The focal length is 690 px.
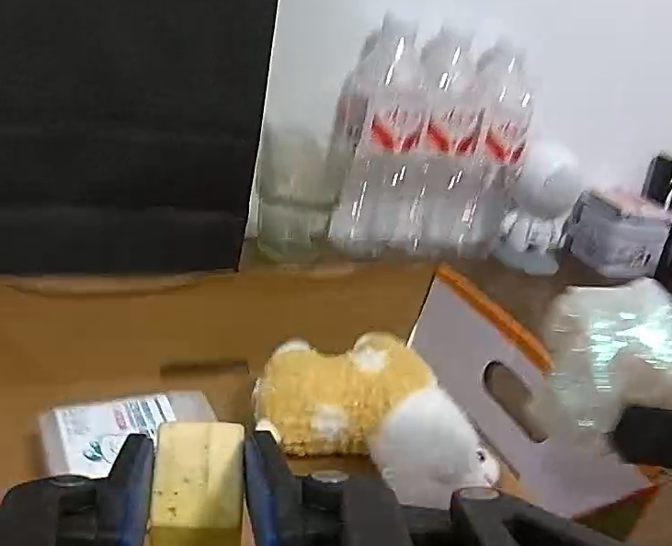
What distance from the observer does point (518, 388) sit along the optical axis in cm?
41.0

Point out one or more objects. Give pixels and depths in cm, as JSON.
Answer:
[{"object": "black bag", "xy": [95, 68], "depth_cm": 43.9}]

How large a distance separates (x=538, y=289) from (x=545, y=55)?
251 millimetres

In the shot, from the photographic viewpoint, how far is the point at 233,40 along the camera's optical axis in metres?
0.46

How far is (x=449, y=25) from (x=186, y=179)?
0.987ft

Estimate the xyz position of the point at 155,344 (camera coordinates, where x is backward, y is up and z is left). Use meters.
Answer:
(-0.408, -0.044, 0.109)

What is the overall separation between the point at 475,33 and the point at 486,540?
0.65 m

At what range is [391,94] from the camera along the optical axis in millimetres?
606

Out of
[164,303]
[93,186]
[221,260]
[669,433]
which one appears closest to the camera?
[669,433]

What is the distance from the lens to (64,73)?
17.05 inches

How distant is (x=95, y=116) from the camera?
45.3cm

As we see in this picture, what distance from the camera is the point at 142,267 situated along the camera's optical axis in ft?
1.68

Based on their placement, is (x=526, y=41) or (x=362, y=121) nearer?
(x=362, y=121)

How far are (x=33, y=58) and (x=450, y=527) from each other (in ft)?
1.42

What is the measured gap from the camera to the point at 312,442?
0.36m

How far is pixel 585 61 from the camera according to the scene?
727 mm

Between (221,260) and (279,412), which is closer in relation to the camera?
(279,412)

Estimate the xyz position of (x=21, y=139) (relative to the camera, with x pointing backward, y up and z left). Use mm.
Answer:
(-438, 95, 217)
